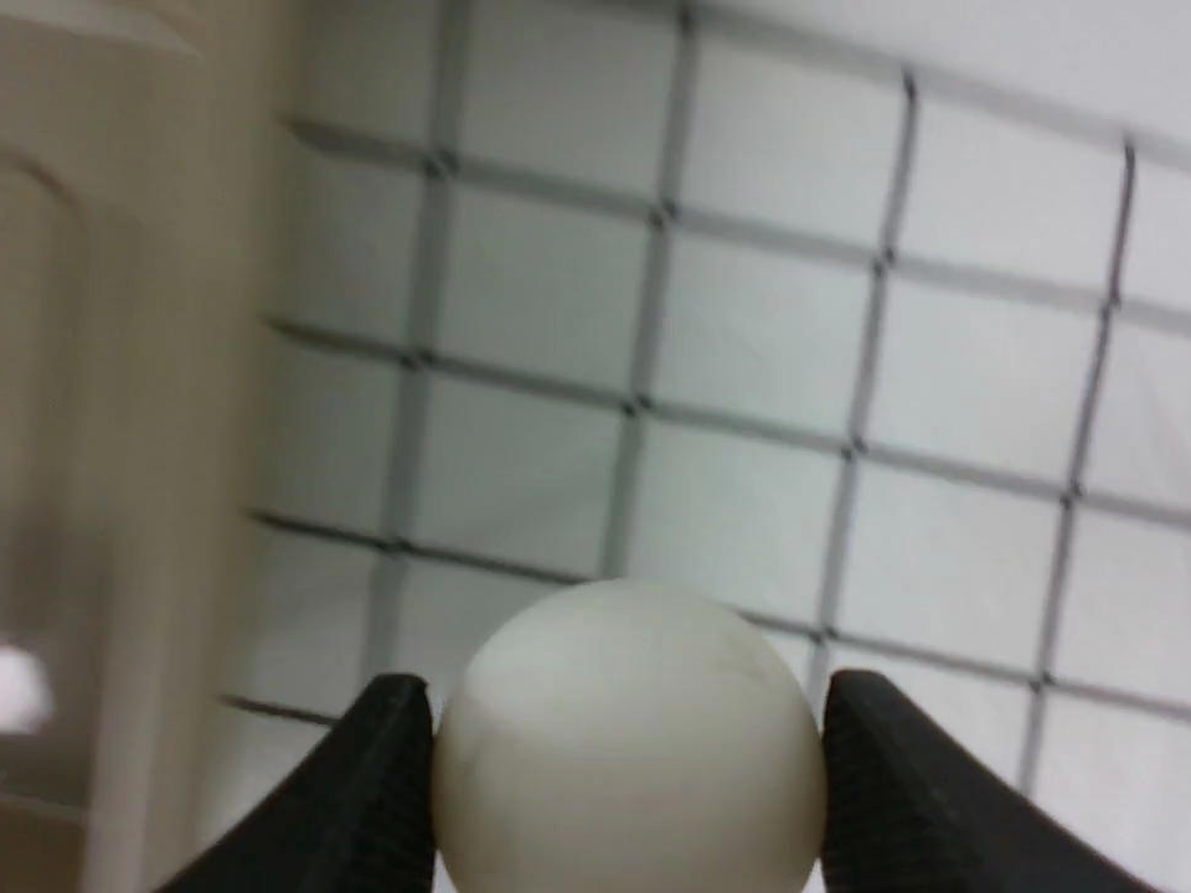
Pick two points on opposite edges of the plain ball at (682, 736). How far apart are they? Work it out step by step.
True size ≈ 3.6 cm
Opposite edges: (437, 736), (818, 736)
Apparent size = 818 - 437 = 381 px
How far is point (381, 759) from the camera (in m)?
0.10
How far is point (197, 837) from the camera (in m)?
0.22
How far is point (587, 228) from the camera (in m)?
0.21
